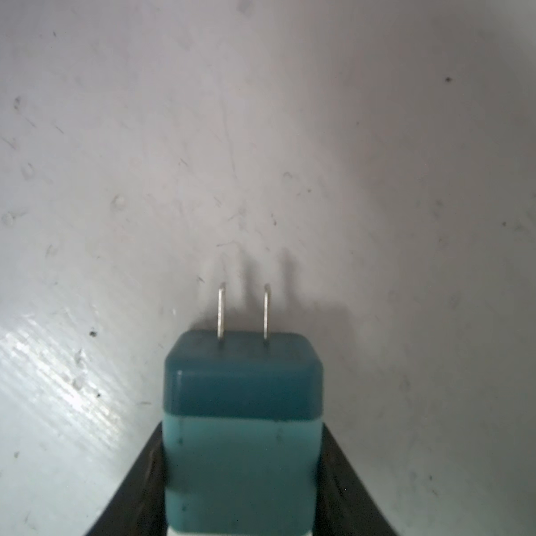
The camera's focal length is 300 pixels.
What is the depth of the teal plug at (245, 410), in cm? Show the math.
Actual span: about 3.7 cm
Edge pixels: (164, 410), (321, 410)
Apparent span = 321 - 164 = 157 px
Depth = focal length * actual span / apparent span = 300 * 3.7 / 157 = 7.1 cm
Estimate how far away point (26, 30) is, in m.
0.078
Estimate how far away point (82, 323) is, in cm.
8.6
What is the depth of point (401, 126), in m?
0.094
